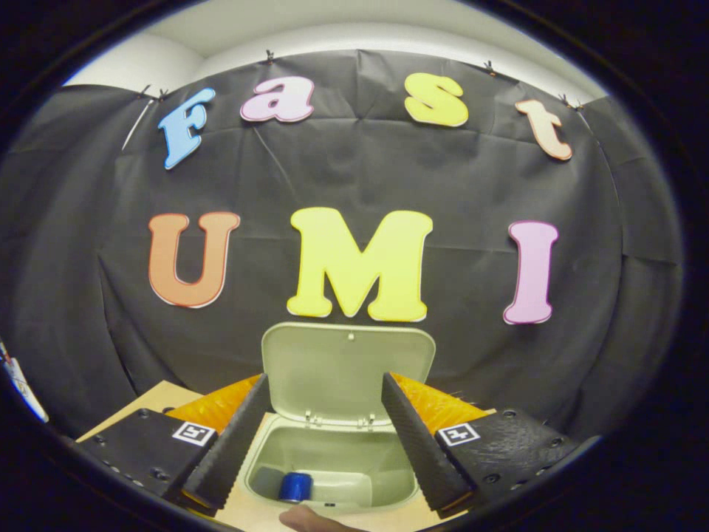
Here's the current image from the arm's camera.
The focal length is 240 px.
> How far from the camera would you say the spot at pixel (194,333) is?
0.525m
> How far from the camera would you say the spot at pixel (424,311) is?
0.546m
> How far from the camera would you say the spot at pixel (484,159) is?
0.501m
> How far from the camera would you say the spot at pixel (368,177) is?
0.546m
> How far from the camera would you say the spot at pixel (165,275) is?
0.507m
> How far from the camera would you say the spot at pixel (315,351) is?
0.227m
